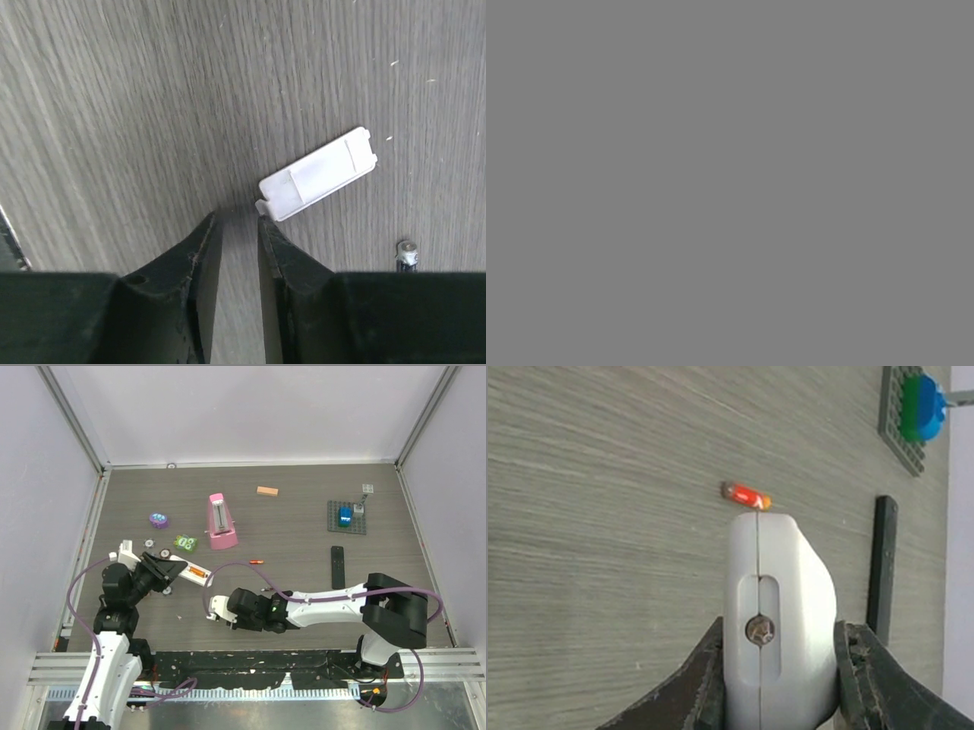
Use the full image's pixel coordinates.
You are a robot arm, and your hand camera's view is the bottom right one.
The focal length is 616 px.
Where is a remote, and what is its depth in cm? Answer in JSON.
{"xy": [778, 567], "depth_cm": 11.2}
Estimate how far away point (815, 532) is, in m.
0.500
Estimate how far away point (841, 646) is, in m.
0.119
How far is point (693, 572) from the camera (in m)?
0.356
